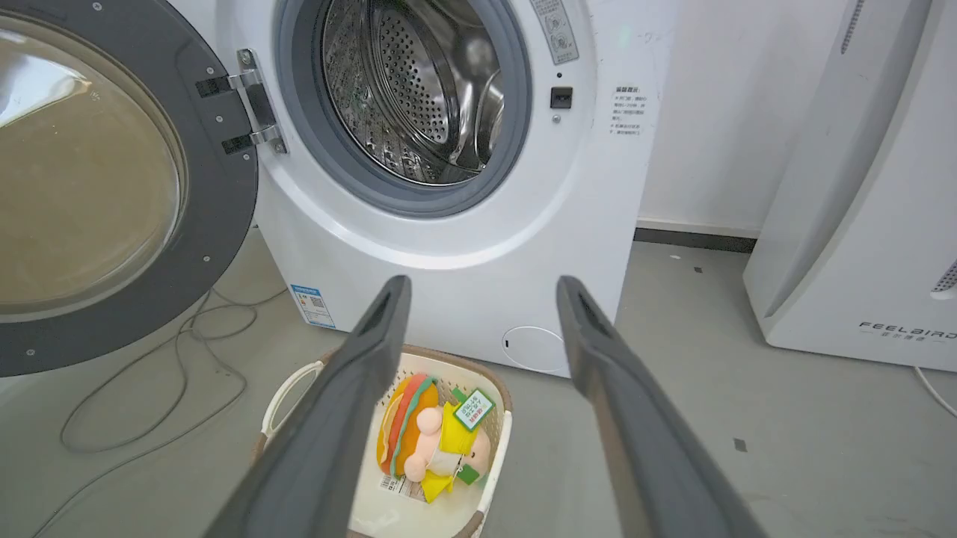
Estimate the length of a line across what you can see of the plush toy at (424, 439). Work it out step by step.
Actual size ≈ 15.6 cm
Edge pixels: (388, 406), (472, 483)
Size in the image = sqrt((472 - 388)^2 + (483 - 406)^2) = 114 px
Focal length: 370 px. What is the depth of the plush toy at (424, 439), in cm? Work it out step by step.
Distance = focal length * actual size / size in the image = 370 * 15.6 / 114 = 50.6 cm
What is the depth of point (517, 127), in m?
0.43
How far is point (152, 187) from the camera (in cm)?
43.0
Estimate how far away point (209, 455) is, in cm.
60.4
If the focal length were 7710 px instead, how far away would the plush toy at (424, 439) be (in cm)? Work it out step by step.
Distance = focal length * actual size / size in the image = 7710 * 15.6 / 114 = 1055.1 cm
